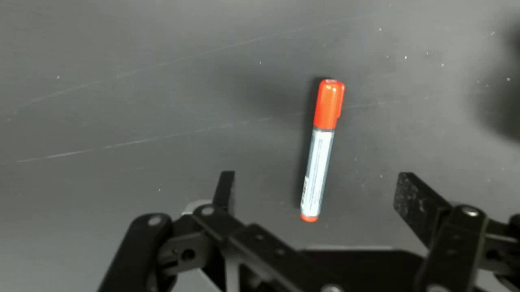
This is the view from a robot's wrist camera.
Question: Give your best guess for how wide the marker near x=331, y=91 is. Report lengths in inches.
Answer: 0.7 in or so.

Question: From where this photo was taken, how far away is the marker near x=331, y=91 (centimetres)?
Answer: Around 22.7 cm.

